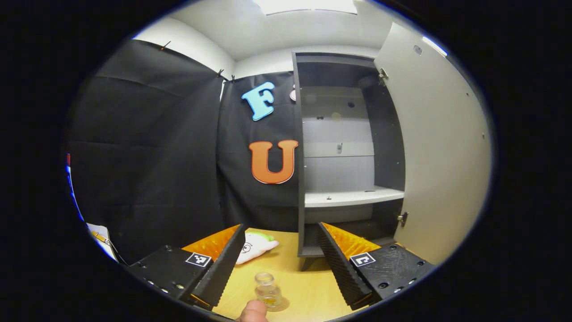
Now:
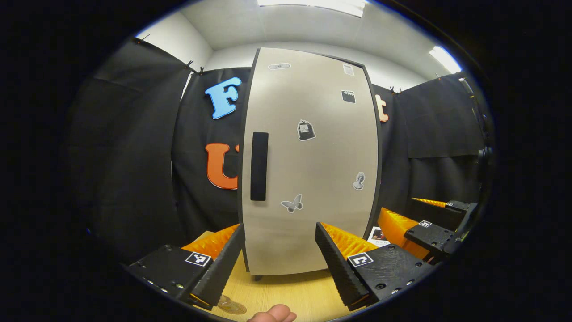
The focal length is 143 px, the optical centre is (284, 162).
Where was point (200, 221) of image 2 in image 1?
[242, 217]
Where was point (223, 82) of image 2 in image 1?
[257, 87]
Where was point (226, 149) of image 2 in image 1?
[269, 146]
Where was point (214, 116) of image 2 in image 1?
[254, 118]
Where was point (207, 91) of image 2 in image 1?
[243, 96]
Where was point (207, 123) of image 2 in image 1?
[248, 124]
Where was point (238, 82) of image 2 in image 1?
[272, 86]
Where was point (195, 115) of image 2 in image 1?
[236, 118]
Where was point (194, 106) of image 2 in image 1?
[233, 110]
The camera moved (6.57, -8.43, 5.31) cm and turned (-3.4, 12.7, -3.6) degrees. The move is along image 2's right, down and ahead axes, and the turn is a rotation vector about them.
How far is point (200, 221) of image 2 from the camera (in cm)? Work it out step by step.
Match in image 1: (242, 217)
Lens distortion: too large to triangulate
Estimated depth ≈ 71.2 cm
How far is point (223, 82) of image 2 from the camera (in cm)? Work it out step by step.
Match in image 1: (257, 87)
Lens distortion: too large to triangulate
Estimated depth ≈ 79.3 cm
